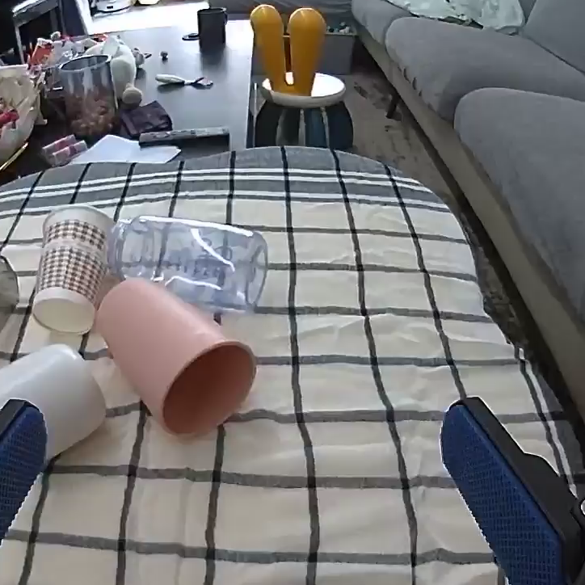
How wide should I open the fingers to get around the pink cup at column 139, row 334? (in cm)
6.4cm
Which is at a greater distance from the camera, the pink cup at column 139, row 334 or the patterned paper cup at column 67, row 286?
the patterned paper cup
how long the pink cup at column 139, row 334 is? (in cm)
12.0cm
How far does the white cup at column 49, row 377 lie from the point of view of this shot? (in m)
0.285m
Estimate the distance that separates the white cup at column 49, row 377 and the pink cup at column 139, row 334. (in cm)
6.5cm
